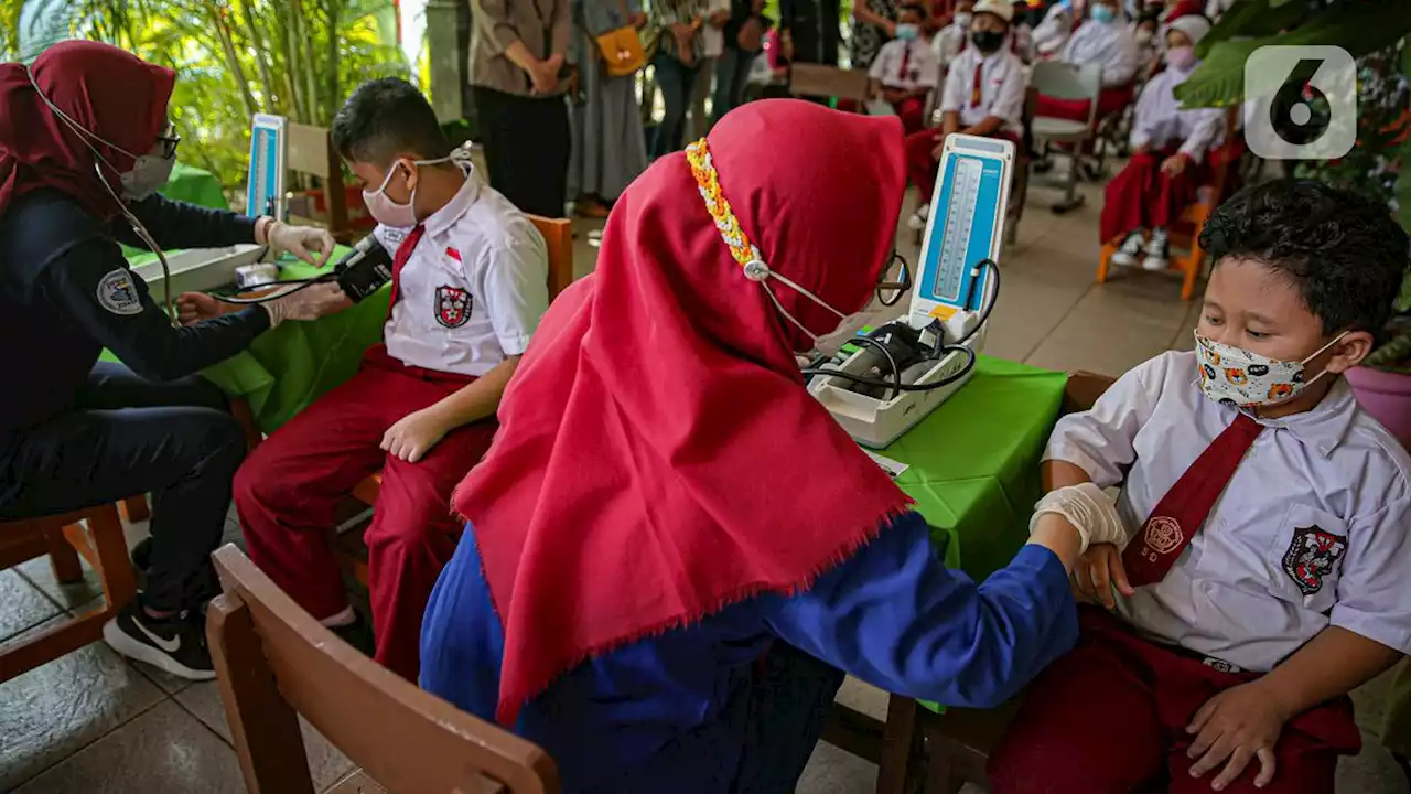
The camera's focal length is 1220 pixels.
[INFO] the red school tie at <1187, 505> camera range: 1.58 meters
[INFO] the red school trousers at <331, 475> real width: 0.38 meters
[INFO] true width of the black sneaker at <161, 642>: 0.10 meters
[INFO] the red school tie at <1187, 505> width, estimated: 0.06 meters
